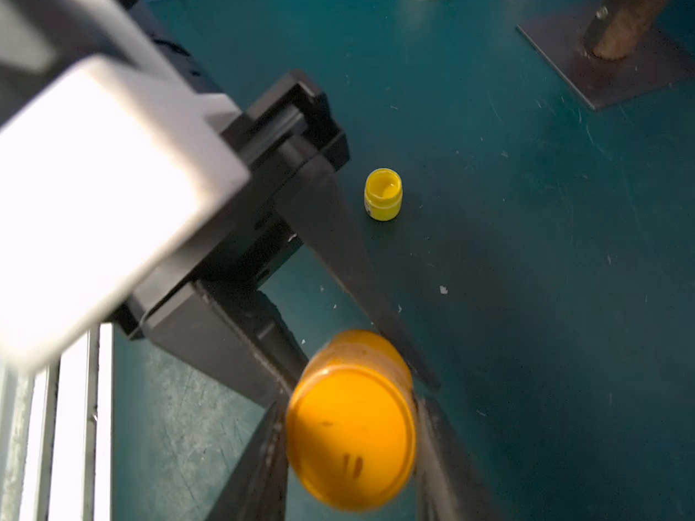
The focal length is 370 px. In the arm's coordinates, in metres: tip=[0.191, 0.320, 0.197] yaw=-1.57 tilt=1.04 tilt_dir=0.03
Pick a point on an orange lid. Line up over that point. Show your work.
Orange lid: pixel (354, 423)
Where the gripper would land: (347, 427)
Gap right in the picture ≈ 0.002 m
Gap up in the picture ≈ -0.001 m
Picture right, in the arm's axes = (cos(yaw), sin(yaw)) = (cos(-1.57), sin(-1.57)) = (0.001, -1.000)
Picture up, in the arm's axes = (-sin(yaw), cos(yaw)) = (1.000, 0.001)
Move = gap right × picture right + gap up × picture up = 0.002 × (0.001, -1.000) + (-0.001) × (1.000, 0.001) = (-0.001, -0.002) m
Goal = tip + move = (0.191, 0.320) + (-0.001, -0.002) = (0.190, 0.318) m
Length of the move = √((-0.001)² + (-0.002)²) = 0.002 m
Lined up before moving (within 0.02 m)? 0.002 < 0.02, so yes
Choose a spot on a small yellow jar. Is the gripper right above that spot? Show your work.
Small yellow jar: pixel (382, 194)
Where the gripper would land: (347, 427)
Gap right in the picture ≈ 0.024 m
Gap up in the picture ≈ 0.180 m
Picture right, in the arm's axes = (cos(yaw), sin(yaw)) = (cos(-1.57), sin(-1.57)) = (0.001, -1.000)
Picture up, in the arm's axes = (-sin(yaw), cos(yaw)) = (1.000, 0.001)
Move = gap right × picture right + gap up × picture up = 0.024 × (0.001, -1.000) + 0.180 × (1.000, 0.001) = (0.180, -0.024) m
Goal = tip + move = (0.191, 0.320) + (0.180, -0.024) = (0.371, 0.296) m
Length of the move = √(0.180² + (-0.024)²) = 0.182 m
Lined up (within 0.02 m)? 0.182 ≥ 0.02, so no
